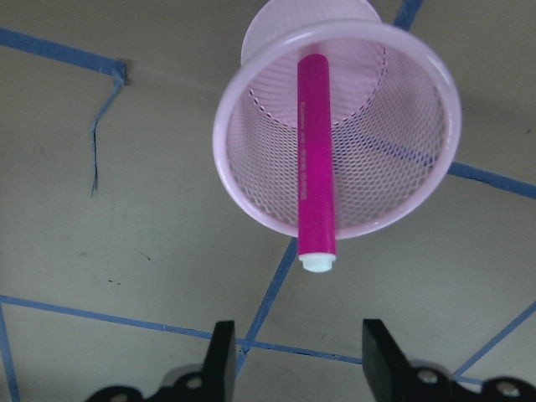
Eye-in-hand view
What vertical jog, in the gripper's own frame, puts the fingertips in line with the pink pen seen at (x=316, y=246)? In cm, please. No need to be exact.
4 cm up.
